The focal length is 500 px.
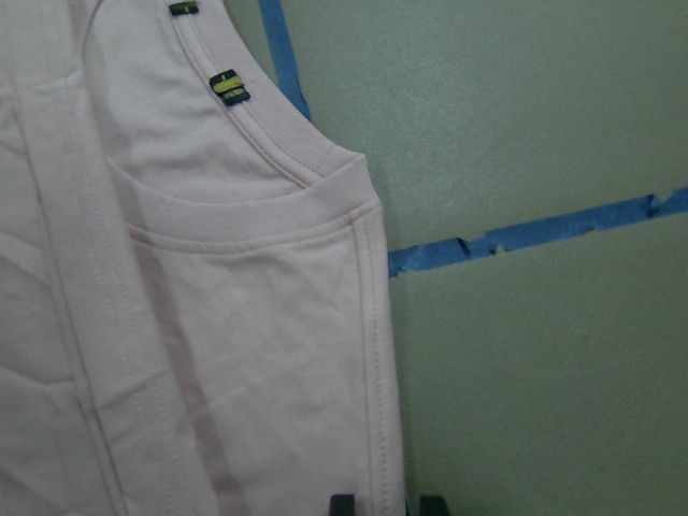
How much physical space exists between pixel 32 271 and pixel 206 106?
9.1cm

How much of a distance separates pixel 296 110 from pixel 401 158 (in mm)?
48

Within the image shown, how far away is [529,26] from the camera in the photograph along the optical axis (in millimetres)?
223

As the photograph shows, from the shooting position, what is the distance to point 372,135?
0.663 feet

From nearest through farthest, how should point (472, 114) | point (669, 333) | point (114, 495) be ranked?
1. point (114, 495)
2. point (669, 333)
3. point (472, 114)

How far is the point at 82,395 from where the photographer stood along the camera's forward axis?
0.537 ft

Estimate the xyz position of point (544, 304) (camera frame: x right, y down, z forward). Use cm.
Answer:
(7.1, 1.7, 17.7)

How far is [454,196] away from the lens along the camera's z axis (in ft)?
0.632

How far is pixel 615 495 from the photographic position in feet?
0.510

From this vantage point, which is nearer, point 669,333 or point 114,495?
point 114,495

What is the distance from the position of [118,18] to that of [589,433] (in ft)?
0.824

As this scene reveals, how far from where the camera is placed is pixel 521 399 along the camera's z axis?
6.53 inches

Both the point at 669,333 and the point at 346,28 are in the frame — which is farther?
the point at 346,28

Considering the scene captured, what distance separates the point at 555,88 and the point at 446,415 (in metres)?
0.144

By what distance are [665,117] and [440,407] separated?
0.506 ft

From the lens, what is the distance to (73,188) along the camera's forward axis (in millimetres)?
186

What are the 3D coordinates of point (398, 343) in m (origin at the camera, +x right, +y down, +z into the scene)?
(0.018, 0.030, 0.172)

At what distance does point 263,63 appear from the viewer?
0.214m

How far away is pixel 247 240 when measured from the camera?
0.183 m

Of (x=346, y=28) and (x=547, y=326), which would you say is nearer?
(x=547, y=326)

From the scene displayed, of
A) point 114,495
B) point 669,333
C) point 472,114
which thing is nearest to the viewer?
point 114,495

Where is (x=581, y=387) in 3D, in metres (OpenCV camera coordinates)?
(0.079, 0.044, 0.167)

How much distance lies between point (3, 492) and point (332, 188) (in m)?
0.147
